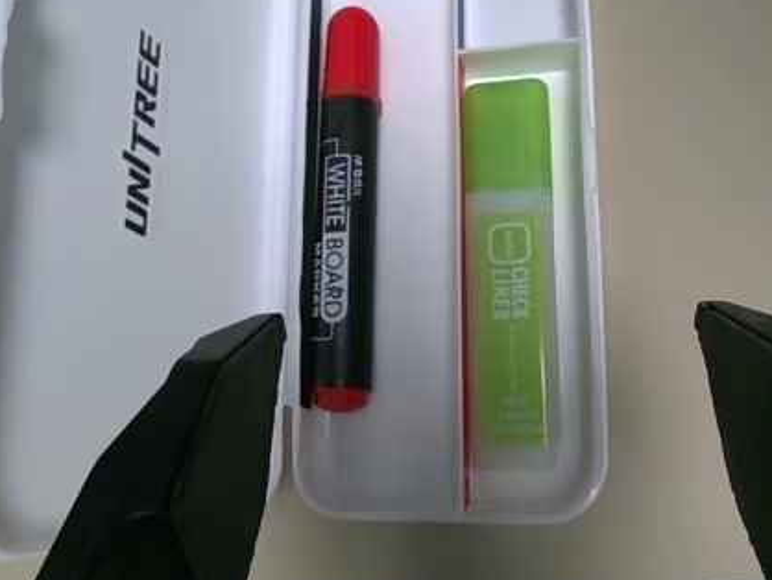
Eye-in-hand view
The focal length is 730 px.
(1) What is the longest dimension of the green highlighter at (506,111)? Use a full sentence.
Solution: At full length, the green highlighter at (506,111) measures close to 11.2 centimeters.
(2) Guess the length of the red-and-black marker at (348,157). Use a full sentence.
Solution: A ruler laid along the red-and-black marker at (348,157) would read about 12.4 centimeters.
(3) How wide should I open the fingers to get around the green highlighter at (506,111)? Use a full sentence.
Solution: The real-world width of the green highlighter at (506,111) is close to 2.4 centimeters.
